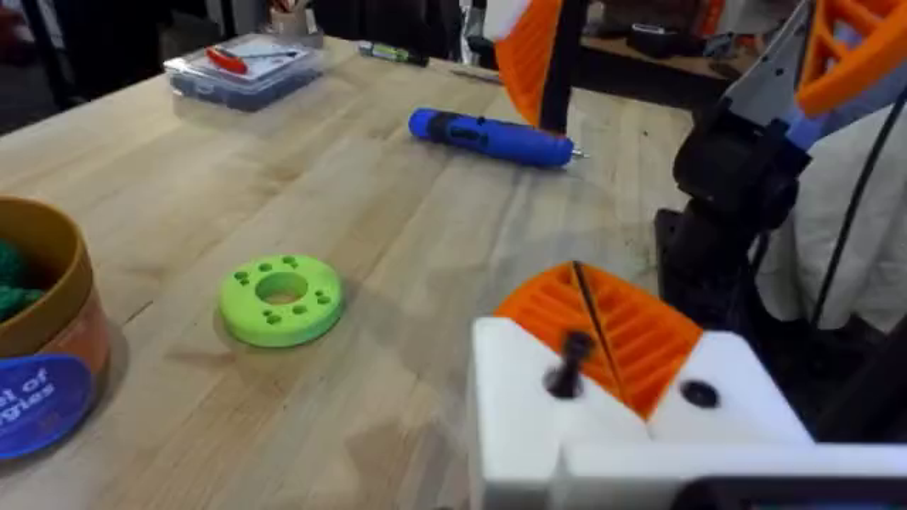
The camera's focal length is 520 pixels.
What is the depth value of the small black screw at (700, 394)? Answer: 10.7 cm
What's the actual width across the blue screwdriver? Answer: 4.2 cm
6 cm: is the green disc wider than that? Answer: yes
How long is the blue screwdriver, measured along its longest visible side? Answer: 20.7 cm
